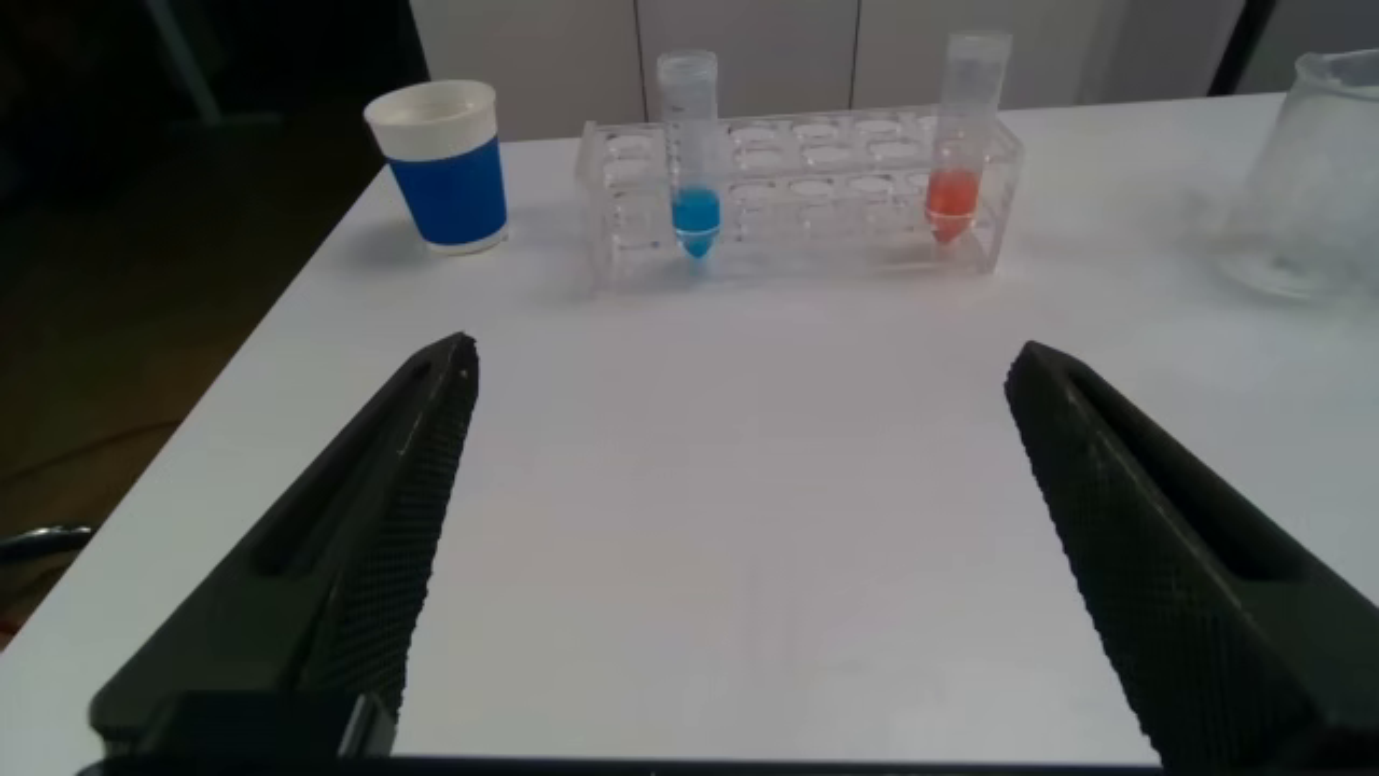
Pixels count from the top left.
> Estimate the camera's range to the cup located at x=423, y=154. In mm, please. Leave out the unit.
409
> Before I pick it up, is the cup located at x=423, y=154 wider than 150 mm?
No.
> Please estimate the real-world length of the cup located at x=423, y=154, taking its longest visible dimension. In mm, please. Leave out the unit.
109
